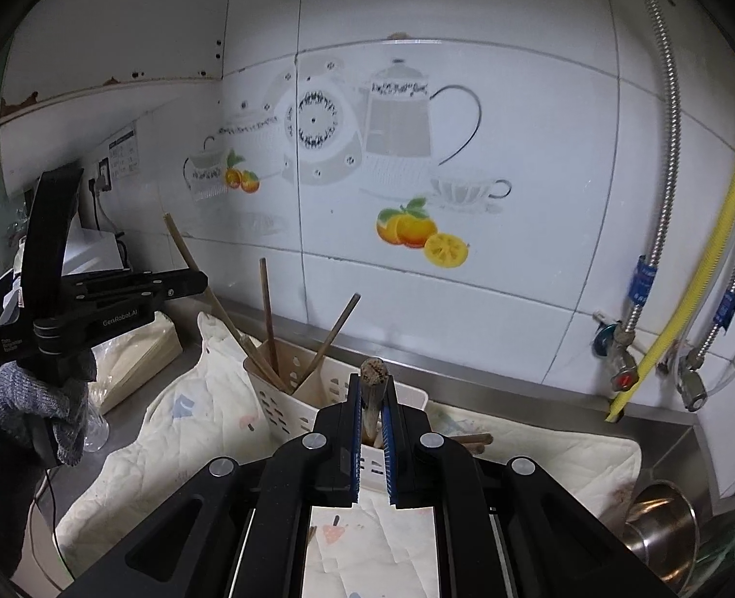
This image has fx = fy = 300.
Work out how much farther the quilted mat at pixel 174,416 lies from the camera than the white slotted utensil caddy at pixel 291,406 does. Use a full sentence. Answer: Taking the white slotted utensil caddy at pixel 291,406 as the reference, the quilted mat at pixel 174,416 is farther away by 0.094m.
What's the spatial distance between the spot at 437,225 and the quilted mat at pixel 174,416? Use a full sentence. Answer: The real-world distance between the spot at 437,225 and the quilted mat at pixel 174,416 is approximately 0.462m.
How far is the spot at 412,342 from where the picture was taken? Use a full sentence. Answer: Seen from the camera, the spot at 412,342 lies at a depth of 0.369m.
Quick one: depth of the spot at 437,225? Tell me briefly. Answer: The spot at 437,225 sits 0.288m from the camera.
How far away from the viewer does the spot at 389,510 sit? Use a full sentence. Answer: In this image, the depth of the spot at 389,510 is roughly 0.288m.
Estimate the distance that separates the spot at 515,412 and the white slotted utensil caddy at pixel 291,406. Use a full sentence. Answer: From the spot at 515,412 to the white slotted utensil caddy at pixel 291,406 it is 0.269m.
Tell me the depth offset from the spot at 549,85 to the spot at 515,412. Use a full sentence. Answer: The range offset of the spot at 515,412 beyond the spot at 549,85 is 0.148m.
